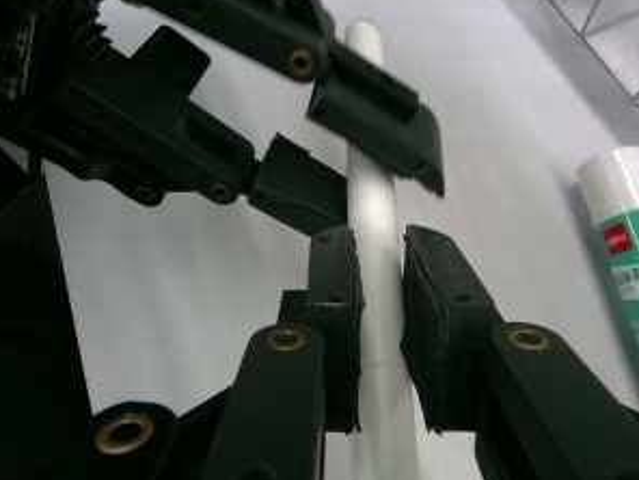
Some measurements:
Query: Is the camera closer to the spot at pixel 570,212 than to the white pen at pixel 376,243?
A) No
B) Yes
Result: A
Query: How far back from the lens is the spot at pixel 624,312?
A) 0.08 meters
B) 0.18 meters
C) 0.12 meters
D) 0.06 meters
Result: B
Query: Is the spot at pixel 236,292 less than 0.45 meters away from where the picture was taken?
A) No
B) Yes
Result: B
Query: What's the length of the vector from the spot at pixel 570,212 to the white pen at pixel 376,243?
A) 0.33 meters
B) 0.14 meters
C) 0.21 meters
Result: B
Query: Is it the case that the spot at pixel 311,465 is closer to the camera than the spot at pixel 575,72?
A) No
B) Yes
Result: B
Query: For the spot at pixel 532,446 and the spot at pixel 234,314, whose distance to the camera is larger?
A) the spot at pixel 234,314
B) the spot at pixel 532,446
Result: A
Query: Calculate the distance from the spot at pixel 575,72 to the spot at pixel 311,465.
A) 0.40 meters
B) 0.23 meters
Result: B
